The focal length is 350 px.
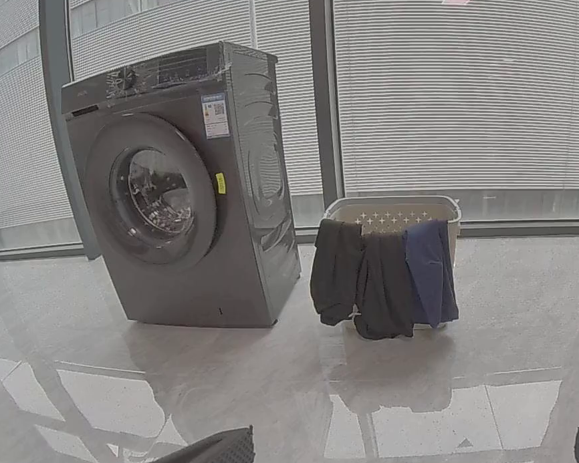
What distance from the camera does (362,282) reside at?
0.907m

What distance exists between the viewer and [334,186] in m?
1.553

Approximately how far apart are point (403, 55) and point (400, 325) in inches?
46.59

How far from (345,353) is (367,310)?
0.147 m

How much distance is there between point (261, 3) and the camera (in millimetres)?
1464

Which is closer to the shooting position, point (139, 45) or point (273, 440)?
point (273, 440)

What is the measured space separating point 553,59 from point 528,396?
149.1 cm

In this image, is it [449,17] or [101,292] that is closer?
[449,17]

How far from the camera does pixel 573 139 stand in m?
1.288

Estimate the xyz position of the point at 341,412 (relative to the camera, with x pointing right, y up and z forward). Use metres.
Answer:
(0.102, -0.422, 0.752)

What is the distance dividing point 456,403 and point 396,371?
0.606 ft

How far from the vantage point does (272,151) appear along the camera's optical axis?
1176mm

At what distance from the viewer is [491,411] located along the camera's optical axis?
629 mm

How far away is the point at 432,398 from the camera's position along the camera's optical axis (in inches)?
28.31

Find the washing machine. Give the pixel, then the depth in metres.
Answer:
(185, 186), 1.058 metres

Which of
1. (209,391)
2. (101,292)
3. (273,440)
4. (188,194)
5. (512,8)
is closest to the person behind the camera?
(273,440)

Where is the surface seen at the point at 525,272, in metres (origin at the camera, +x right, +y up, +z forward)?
(0.899, -0.155, 1.132)

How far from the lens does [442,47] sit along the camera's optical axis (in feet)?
4.425
